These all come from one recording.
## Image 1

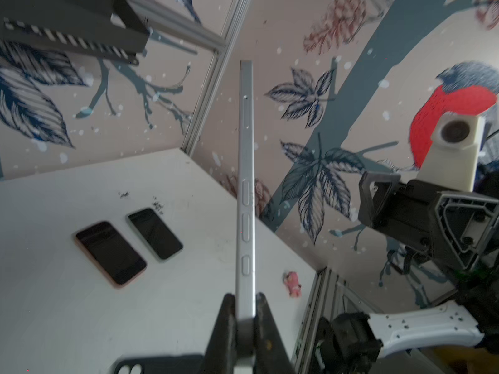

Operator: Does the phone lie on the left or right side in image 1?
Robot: left
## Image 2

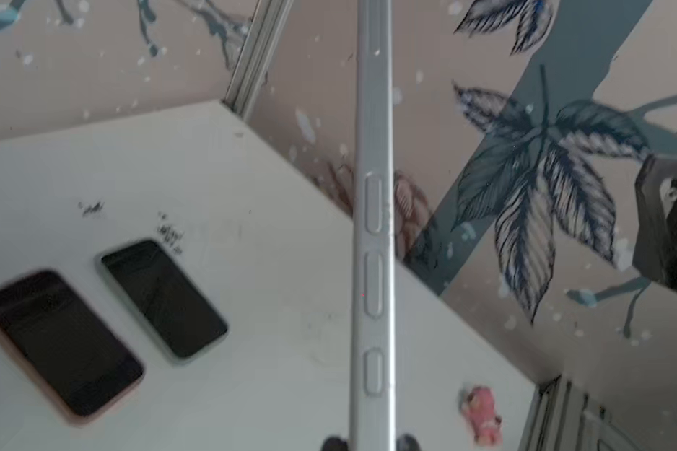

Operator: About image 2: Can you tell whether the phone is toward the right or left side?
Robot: left
